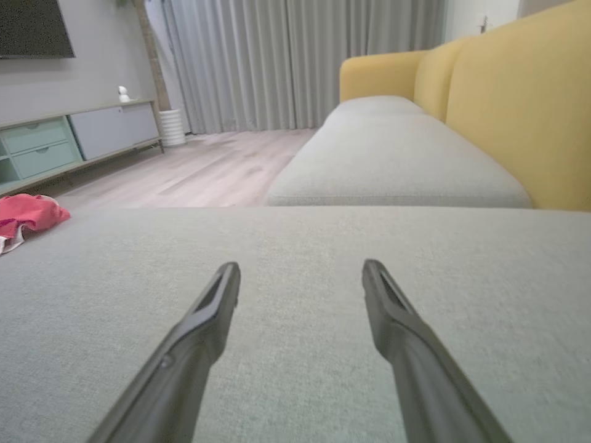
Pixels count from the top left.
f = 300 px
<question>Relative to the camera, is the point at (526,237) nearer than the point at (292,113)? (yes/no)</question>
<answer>yes</answer>
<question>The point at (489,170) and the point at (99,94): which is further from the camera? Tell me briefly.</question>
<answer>The point at (99,94).</answer>
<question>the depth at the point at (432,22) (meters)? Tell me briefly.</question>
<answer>About 3.12 m.</answer>
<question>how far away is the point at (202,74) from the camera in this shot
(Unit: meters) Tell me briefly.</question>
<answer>3.81 m, roughly.</answer>
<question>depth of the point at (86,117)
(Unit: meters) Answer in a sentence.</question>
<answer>It's roughly 2.20 m from the lens.</answer>
